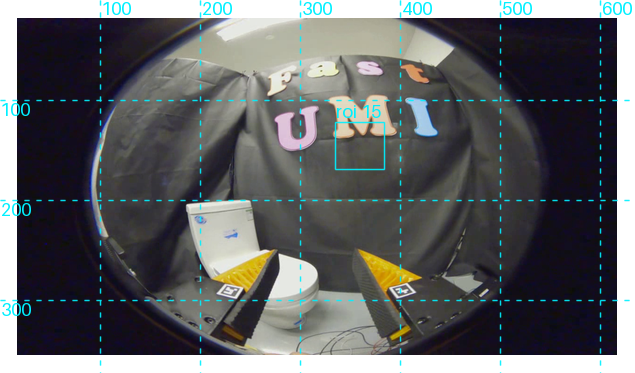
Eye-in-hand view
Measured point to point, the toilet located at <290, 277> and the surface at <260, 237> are 578 mm apart.
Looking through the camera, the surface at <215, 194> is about 812 mm away.
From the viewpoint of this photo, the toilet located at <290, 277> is 437 mm away.
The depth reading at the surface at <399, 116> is 644 mm.
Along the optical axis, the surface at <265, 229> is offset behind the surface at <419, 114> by 309 mm.
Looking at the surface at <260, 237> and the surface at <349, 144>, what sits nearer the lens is the surface at <349, 144>.
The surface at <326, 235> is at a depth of 816 mm.
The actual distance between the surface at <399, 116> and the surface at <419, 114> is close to 136 mm.
